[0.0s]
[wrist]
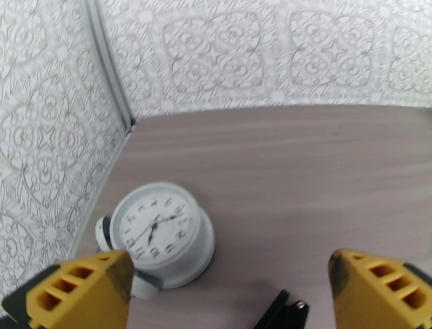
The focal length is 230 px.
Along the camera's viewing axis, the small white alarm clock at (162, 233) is 8 inches out.
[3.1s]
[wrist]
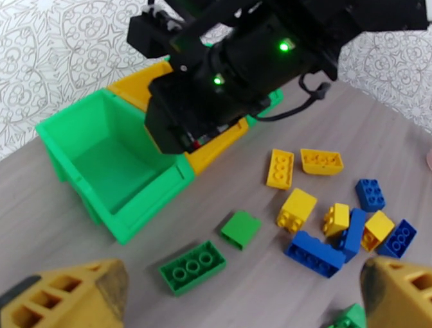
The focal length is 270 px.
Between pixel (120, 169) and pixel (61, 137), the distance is 4 inches.
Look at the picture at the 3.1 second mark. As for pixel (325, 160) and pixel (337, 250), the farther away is pixel (325, 160).
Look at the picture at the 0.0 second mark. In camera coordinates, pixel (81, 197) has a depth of 14 inches.
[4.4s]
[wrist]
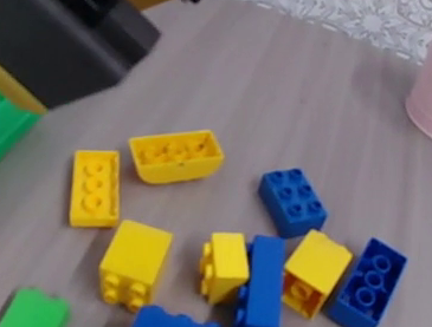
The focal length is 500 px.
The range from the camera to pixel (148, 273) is 11 inches.
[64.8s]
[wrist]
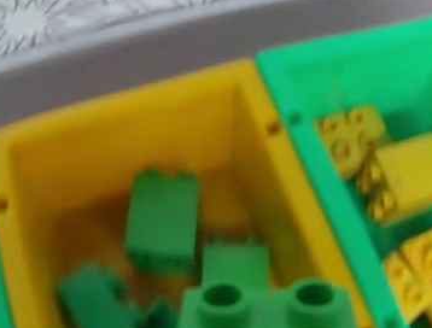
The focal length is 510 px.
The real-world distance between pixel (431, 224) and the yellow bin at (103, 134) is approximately 7 inches.
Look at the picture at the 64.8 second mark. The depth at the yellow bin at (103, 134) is 8 inches.
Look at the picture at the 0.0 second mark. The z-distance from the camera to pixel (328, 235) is 9 inches.
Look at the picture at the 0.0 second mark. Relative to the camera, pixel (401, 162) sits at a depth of 11 inches.
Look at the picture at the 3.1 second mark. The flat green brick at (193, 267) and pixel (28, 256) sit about 8 inches from each other.
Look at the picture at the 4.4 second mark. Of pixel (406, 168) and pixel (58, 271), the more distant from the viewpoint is pixel (406, 168).
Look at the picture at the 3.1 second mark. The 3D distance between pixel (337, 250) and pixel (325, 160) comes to 6 inches.
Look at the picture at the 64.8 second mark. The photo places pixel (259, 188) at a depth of 9 inches.
